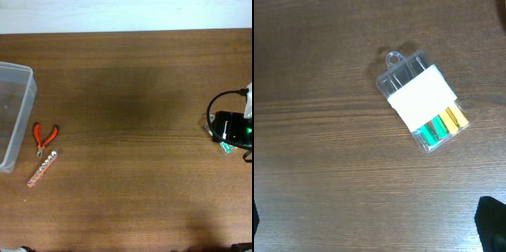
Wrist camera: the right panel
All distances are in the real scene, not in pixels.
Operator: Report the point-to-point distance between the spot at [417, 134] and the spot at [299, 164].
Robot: Roughly 6.7 in.
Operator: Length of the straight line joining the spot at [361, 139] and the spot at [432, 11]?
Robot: Looks like 7.6 in.
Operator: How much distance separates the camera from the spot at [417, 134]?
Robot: 10.8 in from the camera.
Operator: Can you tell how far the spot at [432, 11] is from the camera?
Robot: It's about 11.9 in away.
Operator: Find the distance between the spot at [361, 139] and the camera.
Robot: The depth is 12.2 in.
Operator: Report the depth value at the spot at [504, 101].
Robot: Roughly 11.6 in from the viewpoint.
